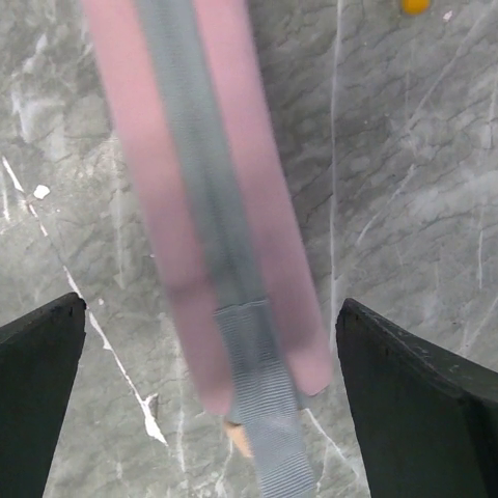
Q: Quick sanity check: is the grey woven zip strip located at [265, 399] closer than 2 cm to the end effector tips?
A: no
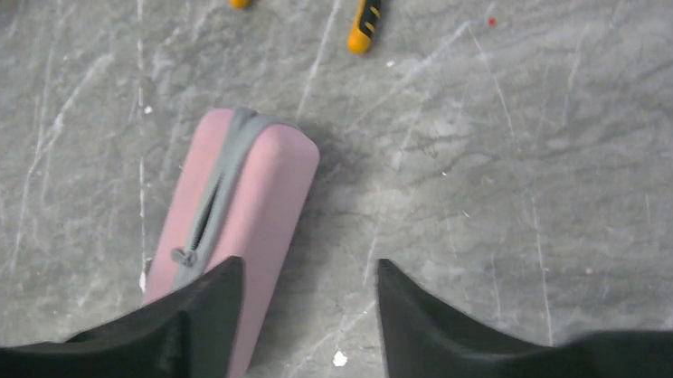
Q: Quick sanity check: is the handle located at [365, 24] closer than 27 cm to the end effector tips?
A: yes
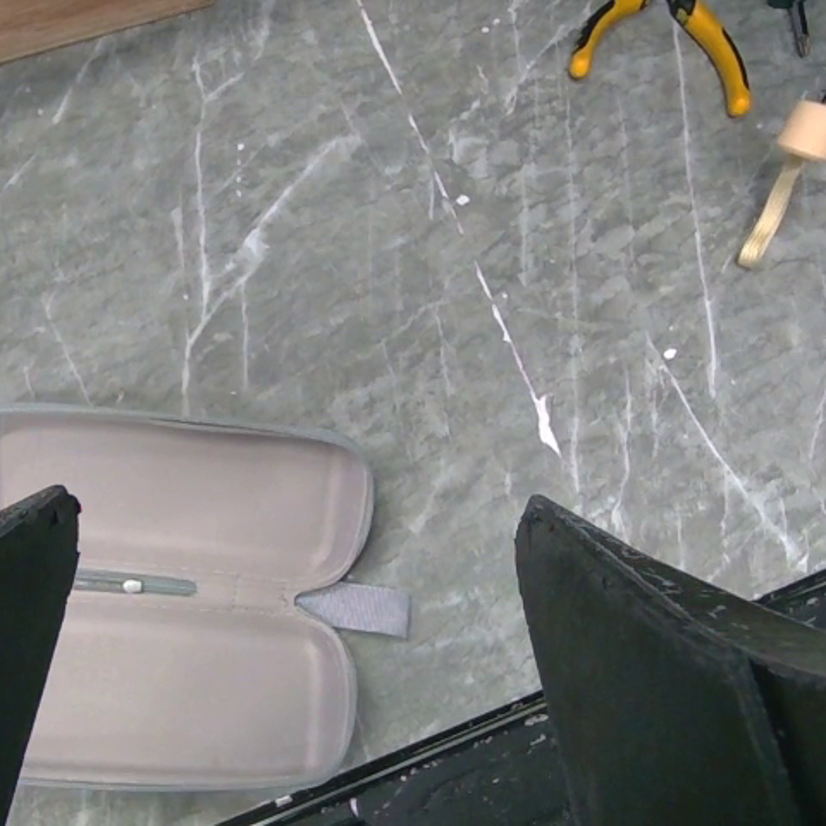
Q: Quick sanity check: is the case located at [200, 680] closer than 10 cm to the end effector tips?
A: no
